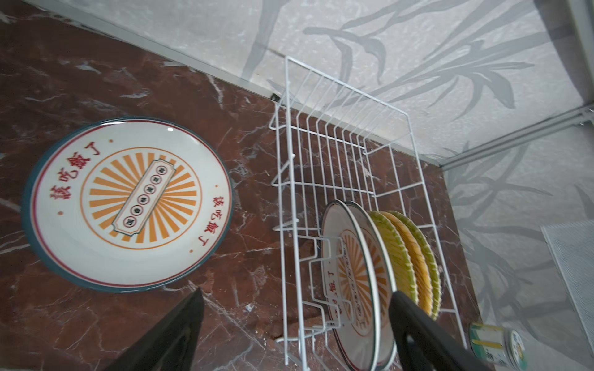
**Question:** At what distance from the camera does the white sunburst plate at (128,202) appear?
1) 25.4 centimeters 2) 13.3 centimeters 3) 48.5 centimeters
**Answer:** 1

**Question:** Relative to my gripper, is the white sunburst plate at (128,202) on the left or the right?
1) left 2) right
**Answer:** 1

